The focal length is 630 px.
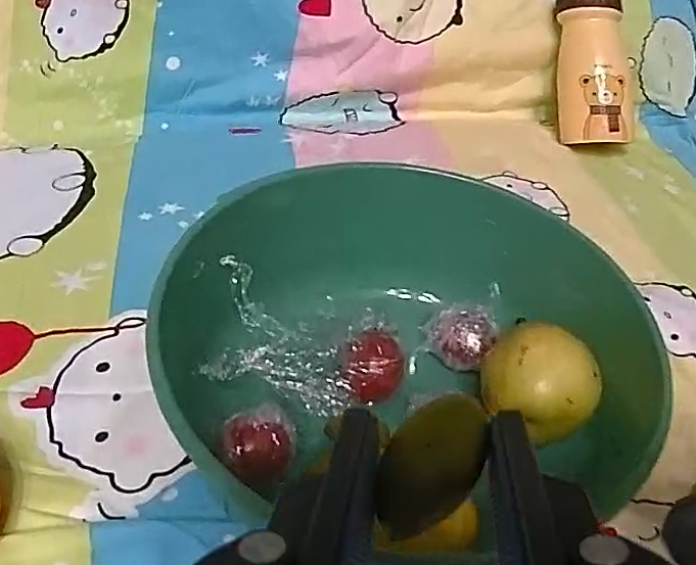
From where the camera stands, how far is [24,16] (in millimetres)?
430

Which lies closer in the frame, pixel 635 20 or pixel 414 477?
pixel 414 477

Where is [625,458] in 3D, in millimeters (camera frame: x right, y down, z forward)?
(103, 67, 213)

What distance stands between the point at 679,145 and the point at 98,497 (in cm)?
61.5

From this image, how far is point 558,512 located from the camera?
0.086m

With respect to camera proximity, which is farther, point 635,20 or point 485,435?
point 635,20

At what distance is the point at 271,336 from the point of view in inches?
10.63

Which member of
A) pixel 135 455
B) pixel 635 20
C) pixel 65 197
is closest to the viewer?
pixel 135 455

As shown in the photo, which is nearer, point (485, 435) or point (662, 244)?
point (485, 435)

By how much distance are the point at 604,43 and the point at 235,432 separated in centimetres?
44.2

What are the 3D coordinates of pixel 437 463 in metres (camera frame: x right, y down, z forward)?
(0.016, 0.033, 0.110)

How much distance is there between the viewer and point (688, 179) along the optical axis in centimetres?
51.5

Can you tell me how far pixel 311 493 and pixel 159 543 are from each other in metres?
0.165

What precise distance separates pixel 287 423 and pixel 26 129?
0.366m

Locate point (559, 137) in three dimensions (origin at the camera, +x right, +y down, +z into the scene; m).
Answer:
(0.185, -0.130, 0.522)

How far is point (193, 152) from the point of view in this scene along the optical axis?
45.2 cm

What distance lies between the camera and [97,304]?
1.069 ft

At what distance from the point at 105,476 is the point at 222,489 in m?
0.102

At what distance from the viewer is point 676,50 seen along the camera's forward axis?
0.570 meters

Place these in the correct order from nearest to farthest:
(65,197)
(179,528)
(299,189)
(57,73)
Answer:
(179,528) → (299,189) → (65,197) → (57,73)

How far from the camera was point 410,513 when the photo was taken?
11.0 cm

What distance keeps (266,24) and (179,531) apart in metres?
0.394

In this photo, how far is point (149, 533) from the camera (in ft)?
0.750
